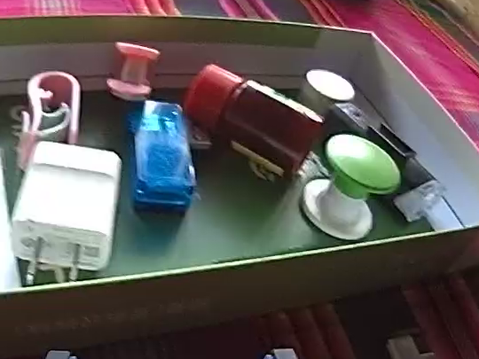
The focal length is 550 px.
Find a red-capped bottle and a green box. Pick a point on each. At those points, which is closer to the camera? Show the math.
Red-capped bottle: pixel (254, 120), depth ≈ 22.2 cm
Green box: pixel (214, 309), depth ≈ 17.1 cm
Comparison: 17.1 < 22.2
Closer: green box
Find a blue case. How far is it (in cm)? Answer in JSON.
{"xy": [163, 156], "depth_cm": 20.8}
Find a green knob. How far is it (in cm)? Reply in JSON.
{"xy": [360, 165], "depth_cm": 20.6}
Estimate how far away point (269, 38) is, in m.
0.27
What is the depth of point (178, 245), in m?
0.20
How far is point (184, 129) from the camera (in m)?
0.22
